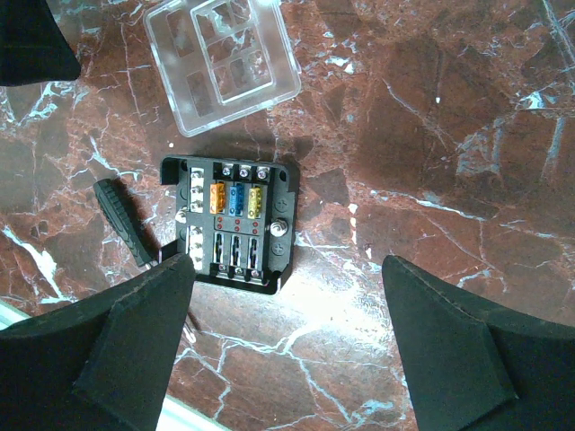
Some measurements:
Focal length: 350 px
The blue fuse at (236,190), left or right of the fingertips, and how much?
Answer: Should be 1.1 inches to the left.
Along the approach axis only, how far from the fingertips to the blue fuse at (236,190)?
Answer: 2.9 inches.
